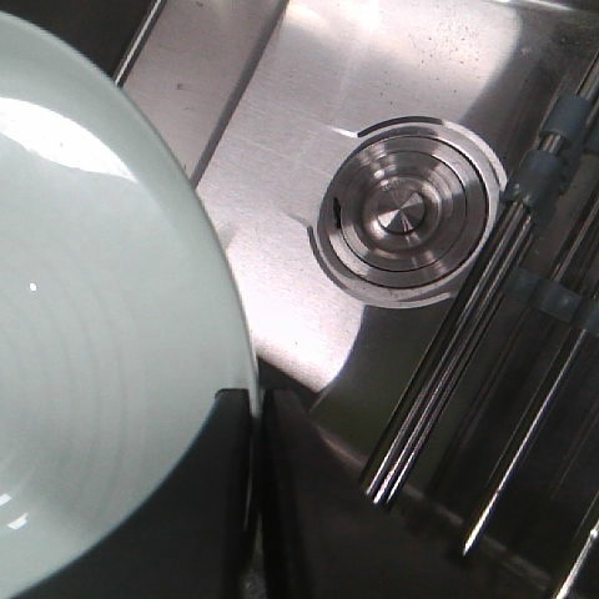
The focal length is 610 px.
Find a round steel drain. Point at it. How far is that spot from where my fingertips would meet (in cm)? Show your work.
Where the fingertips would meet: at (259, 432), depth ≈ 12.0 cm
Round steel drain: at (407, 211), depth ≈ 41.5 cm
Ahead = object depth - fingertip depth = 41.5 - 12.0 = 29.5 cm
Right of the fingertips ≈ 10.0 cm
Down from the fingertips ≈ -7.6 cm
Distance = √(ahead² + right² + down²) = √(29.5² + 10.0² + (-7.6)²) = 32.1 cm
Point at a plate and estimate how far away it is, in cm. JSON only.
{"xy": [53, 325], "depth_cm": 14.3}
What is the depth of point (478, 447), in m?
0.373
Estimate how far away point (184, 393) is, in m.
0.133
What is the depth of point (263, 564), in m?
0.107
